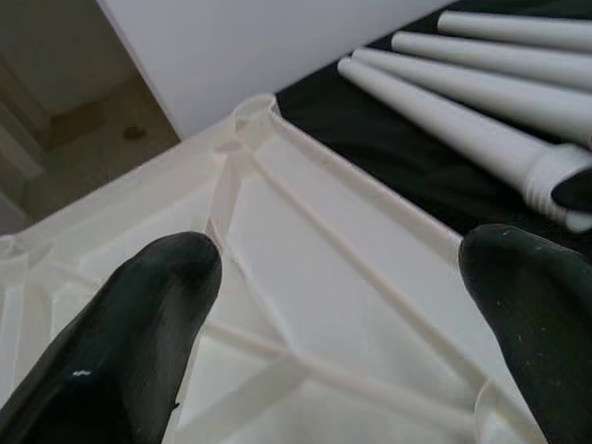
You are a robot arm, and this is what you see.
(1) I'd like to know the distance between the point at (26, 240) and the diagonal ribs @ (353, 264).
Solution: About 0.312 m
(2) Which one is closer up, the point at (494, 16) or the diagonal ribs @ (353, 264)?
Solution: The diagonal ribs @ (353, 264)
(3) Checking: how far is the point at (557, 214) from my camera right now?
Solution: About 0.243 m
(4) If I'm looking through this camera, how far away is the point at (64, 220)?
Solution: About 0.390 m
